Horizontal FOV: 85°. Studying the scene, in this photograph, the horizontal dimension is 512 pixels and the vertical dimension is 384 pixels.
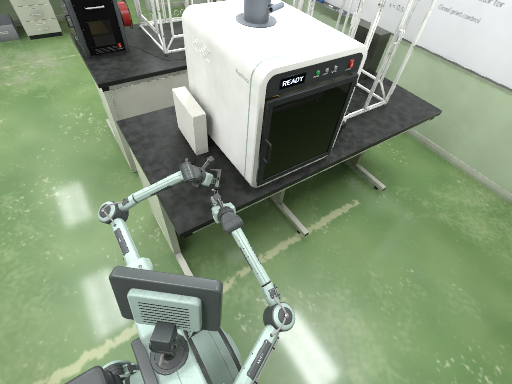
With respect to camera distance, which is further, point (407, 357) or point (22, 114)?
point (22, 114)

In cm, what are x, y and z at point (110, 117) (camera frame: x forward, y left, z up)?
(224.0, 116.7, 59.8)

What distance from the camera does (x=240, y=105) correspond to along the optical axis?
107.6cm

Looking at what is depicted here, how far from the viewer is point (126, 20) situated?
206.1cm

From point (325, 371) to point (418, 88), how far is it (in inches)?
112.28

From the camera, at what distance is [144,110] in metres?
2.179

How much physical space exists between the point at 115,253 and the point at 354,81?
191.2cm

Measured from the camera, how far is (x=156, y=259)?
6.670ft

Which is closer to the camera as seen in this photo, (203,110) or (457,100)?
(203,110)

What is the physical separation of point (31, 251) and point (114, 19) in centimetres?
174.9

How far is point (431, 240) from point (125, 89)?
8.750 ft

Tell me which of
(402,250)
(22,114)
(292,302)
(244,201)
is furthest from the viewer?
(22,114)

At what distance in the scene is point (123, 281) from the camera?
24.89 inches

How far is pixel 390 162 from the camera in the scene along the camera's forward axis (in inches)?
115.08

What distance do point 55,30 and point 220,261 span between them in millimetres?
4438

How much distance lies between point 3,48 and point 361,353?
551.7cm

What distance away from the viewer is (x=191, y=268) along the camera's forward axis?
6.591 ft

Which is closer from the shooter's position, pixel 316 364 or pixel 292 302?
pixel 316 364

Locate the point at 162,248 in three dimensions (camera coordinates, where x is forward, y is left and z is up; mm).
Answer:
(2093, 701, -423)

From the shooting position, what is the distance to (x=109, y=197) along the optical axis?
2.358m

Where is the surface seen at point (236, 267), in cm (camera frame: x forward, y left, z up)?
(204.0, 14.2, -55.1)

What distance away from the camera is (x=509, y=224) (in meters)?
2.501

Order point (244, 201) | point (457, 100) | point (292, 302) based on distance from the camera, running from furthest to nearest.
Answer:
1. point (457, 100)
2. point (292, 302)
3. point (244, 201)
